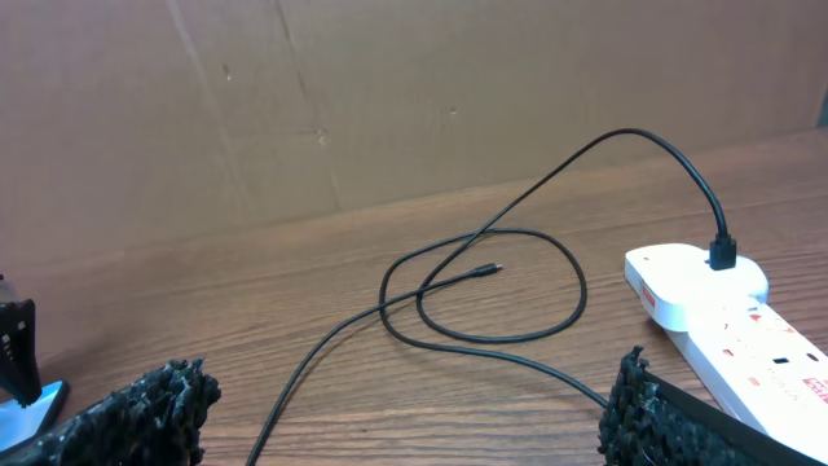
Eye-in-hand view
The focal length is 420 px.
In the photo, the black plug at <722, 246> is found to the right of the gripper.
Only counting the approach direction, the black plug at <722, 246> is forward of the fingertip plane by 16.9 cm.
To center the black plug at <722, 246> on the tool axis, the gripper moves 20.0 cm to the right and 4.9 cm down.
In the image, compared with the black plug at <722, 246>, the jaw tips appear lower.
